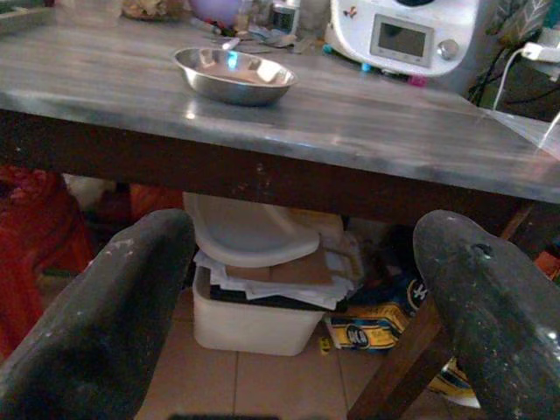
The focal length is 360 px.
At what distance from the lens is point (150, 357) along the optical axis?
0.233 feet

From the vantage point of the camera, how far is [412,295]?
87.7 cm

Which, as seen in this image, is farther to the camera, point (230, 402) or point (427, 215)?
point (230, 402)

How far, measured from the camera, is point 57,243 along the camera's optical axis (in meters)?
0.594

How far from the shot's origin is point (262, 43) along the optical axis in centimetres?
65.7

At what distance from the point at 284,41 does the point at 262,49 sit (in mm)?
91

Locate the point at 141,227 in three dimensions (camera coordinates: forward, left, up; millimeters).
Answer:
(80, 32, -4)

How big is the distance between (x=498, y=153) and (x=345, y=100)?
19.8 centimetres

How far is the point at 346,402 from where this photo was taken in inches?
33.18

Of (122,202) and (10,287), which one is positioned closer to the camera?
(10,287)

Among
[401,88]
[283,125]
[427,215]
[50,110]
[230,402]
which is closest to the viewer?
[427,215]

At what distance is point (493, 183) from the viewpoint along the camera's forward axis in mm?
358

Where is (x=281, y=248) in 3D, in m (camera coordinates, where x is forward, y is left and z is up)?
(0.805, 0.002, -0.087)

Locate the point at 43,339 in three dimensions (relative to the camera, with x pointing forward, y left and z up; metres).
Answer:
(0.056, 0.038, -0.021)

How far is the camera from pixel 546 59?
2.243 feet

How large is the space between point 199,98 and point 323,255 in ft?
1.896

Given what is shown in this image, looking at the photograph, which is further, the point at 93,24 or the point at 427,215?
the point at 93,24

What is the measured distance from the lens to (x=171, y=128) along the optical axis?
1.005 ft

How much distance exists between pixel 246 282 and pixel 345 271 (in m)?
0.241

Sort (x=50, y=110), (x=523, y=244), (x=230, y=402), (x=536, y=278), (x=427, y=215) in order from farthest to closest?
(x=230, y=402) → (x=523, y=244) → (x=50, y=110) → (x=427, y=215) → (x=536, y=278)

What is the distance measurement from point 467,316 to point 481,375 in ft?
0.037

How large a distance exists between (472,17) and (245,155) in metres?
0.599

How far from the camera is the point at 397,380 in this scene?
2.048 ft
